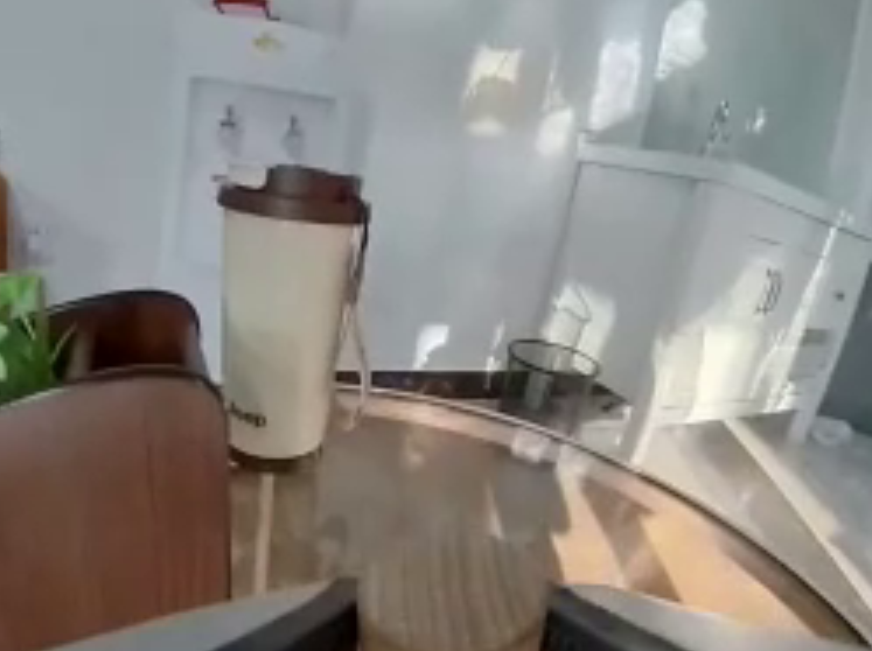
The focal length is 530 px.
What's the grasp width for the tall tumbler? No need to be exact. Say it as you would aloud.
seven centimetres
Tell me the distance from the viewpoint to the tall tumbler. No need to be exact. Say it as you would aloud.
twenty-nine centimetres
